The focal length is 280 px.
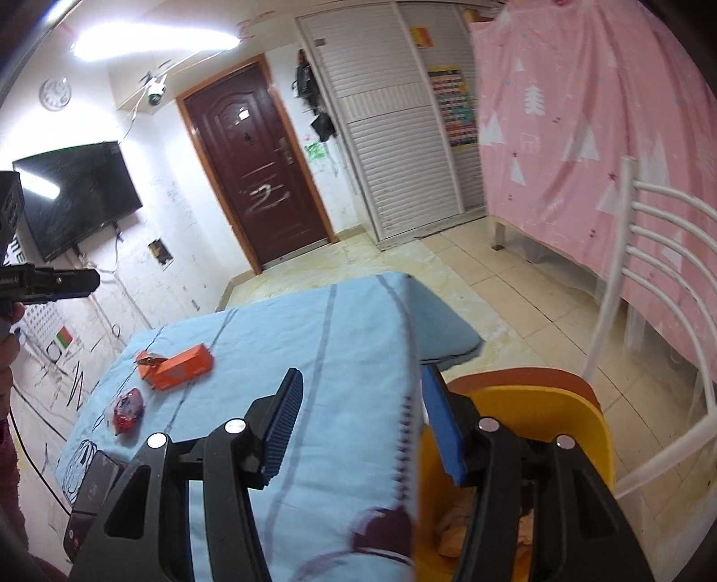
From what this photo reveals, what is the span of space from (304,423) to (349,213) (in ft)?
8.381

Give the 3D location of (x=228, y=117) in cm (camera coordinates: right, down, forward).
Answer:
(-118.3, -169.3, 184.2)

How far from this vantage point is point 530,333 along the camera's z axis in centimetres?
105.9

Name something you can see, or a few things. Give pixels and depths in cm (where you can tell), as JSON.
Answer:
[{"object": "white chair", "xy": [617, 257]}, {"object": "box", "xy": [182, 367], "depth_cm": 26.6}, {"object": "dark phone", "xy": [90, 498]}, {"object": "yellow bin", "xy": [537, 429], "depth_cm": 26.8}]

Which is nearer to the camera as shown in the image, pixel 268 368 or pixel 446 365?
pixel 268 368

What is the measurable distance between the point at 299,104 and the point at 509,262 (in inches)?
82.90

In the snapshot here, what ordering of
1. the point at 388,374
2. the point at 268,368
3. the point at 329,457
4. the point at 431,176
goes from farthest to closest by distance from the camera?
1. the point at 431,176
2. the point at 268,368
3. the point at 388,374
4. the point at 329,457

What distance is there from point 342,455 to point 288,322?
0.177 m

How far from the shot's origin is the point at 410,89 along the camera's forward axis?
1.506 metres

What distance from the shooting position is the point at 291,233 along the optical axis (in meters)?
2.557

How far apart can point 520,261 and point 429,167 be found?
0.973 metres

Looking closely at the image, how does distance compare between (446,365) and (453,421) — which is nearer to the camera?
(453,421)

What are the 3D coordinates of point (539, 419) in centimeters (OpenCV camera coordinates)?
(21.7, 13.8, 26.1)

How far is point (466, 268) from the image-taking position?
1610mm

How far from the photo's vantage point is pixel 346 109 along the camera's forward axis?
152.8 centimetres

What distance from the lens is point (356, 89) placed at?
57.50 inches

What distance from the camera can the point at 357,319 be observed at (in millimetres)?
266

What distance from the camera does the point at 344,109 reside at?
152.8 cm
